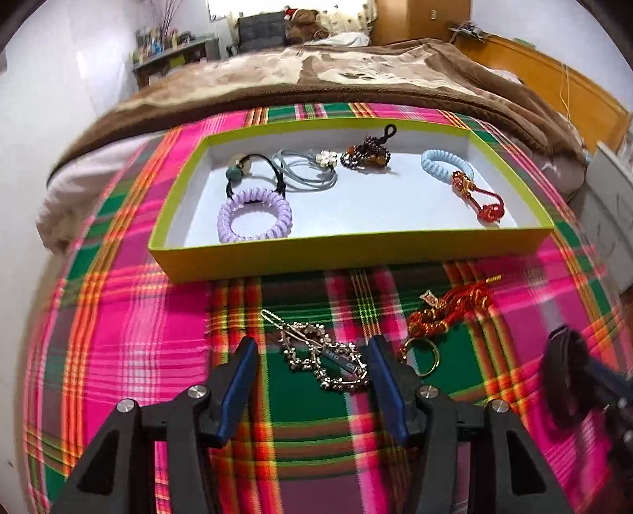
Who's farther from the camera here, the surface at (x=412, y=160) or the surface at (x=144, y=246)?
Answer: surface at (x=412, y=160)
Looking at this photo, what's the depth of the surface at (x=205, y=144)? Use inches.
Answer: 8.2
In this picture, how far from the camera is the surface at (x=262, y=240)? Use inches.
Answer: 4.7
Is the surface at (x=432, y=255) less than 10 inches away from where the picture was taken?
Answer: Yes
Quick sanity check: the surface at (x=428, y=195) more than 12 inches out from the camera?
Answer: No
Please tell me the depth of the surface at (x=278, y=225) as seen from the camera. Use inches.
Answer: 6.3
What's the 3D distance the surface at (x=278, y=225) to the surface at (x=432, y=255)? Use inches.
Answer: 3.8
